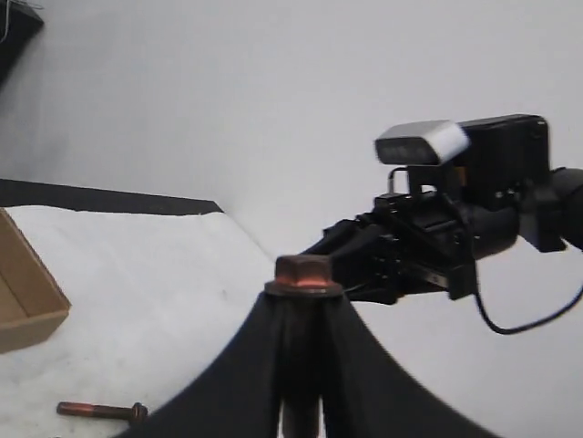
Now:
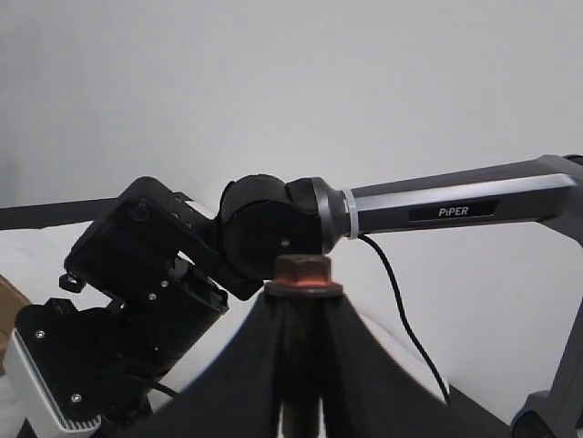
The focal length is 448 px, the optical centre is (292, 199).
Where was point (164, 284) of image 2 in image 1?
moved
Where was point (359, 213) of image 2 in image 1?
moved
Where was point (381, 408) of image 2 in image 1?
on the gripper
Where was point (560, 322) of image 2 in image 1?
out of view
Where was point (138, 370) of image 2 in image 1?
moved
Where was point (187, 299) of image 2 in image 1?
moved
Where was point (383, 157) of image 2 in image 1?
hidden
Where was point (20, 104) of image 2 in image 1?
[80, 88]
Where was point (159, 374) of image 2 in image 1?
moved
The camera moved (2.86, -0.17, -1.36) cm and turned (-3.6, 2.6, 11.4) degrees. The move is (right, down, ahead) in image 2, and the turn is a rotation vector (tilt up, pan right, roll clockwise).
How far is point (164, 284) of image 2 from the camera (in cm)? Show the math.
Match in image 1: it moved, so can't triangulate
Estimated depth ~ 29.0 cm
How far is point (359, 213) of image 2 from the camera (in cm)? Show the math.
Match in image 1: it moved, so can't triangulate
Estimated depth ~ 32.9 cm
